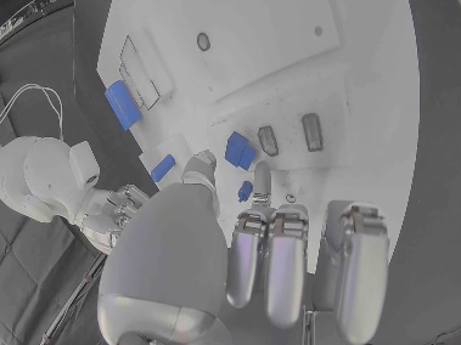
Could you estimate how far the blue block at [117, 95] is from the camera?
The depth is 20.9 centimetres.

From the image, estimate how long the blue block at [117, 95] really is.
Estimated 5.9 centimetres.

